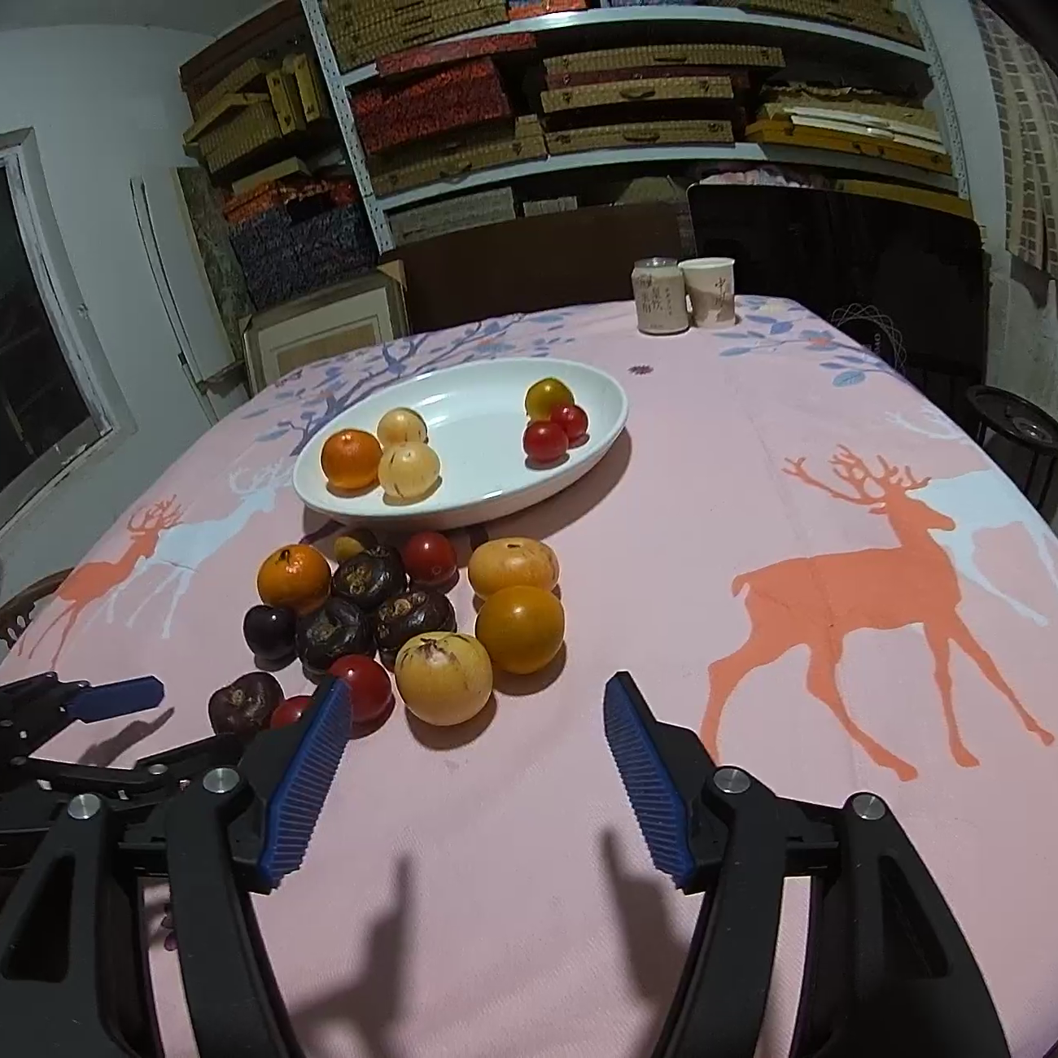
1. What's the actual width across the yellow tomato at (x=518, y=622)? Answer in a sentence.
Side to side, the width of the yellow tomato at (x=518, y=622) is about 3.7 centimetres.
2. Judging from the image, how far is the yellow tomato at (x=518, y=622) from the paper cup at (x=709, y=277)? Answer in a sentence.
From the yellow tomato at (x=518, y=622) to the paper cup at (x=709, y=277) it is 52.0 centimetres.
3. Which of the two, the white plate at (x=474, y=405) or the yellow tomato at (x=518, y=622), is further from the camera? Answer in a sentence.
Between the white plate at (x=474, y=405) and the yellow tomato at (x=518, y=622), the one lying at greater depth is the white plate.
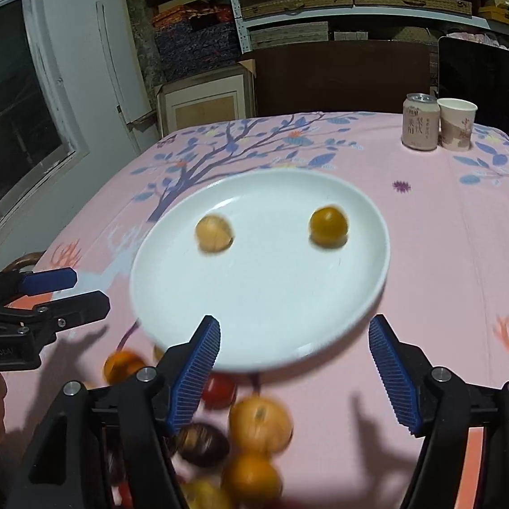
4. What's the actual width across the orange-yellow fruit at (x=327, y=225)? Answer in a sentence.
Side to side, the width of the orange-yellow fruit at (x=327, y=225) is about 3.6 centimetres.
5. Judging from the image, how far is the orange-yellow fruit at (x=327, y=225) from the paper cup at (x=457, y=112)? Answer in a sentence.
From the orange-yellow fruit at (x=327, y=225) to the paper cup at (x=457, y=112) it is 32.0 centimetres.
6. Which of the two, the red tomato at (x=220, y=390) or the white plate at (x=282, y=296), is further from the camera? Answer in a sentence.
Between the red tomato at (x=220, y=390) and the white plate at (x=282, y=296), the one lying at greater depth is the white plate.
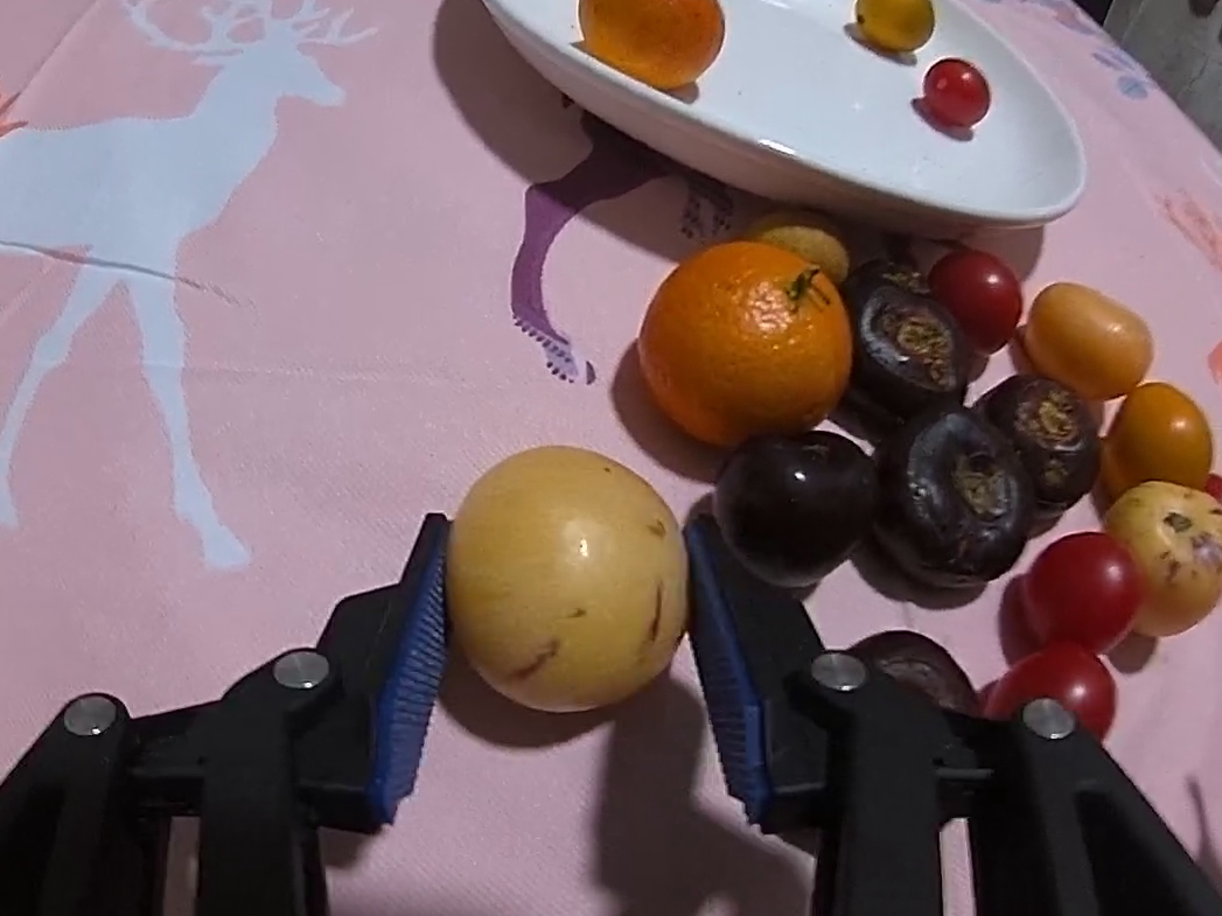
7. What's the actual width across the large pale yellow fruit at (x=567, y=561)? Answer in a sentence.
Side to side, the width of the large pale yellow fruit at (x=567, y=561) is about 3.6 centimetres.
8. Judging from the image, how far is the tomato at (x=1080, y=593) from the white plate at (x=808, y=119)? Answer in a sentence.
From the tomato at (x=1080, y=593) to the white plate at (x=808, y=119) it is 18.1 centimetres.
9. Which of the two, the white plate at (x=808, y=119) or the tomato at (x=1080, y=593), is further from the camera? Answer in a sentence.
Between the white plate at (x=808, y=119) and the tomato at (x=1080, y=593), the one lying at greater depth is the white plate.
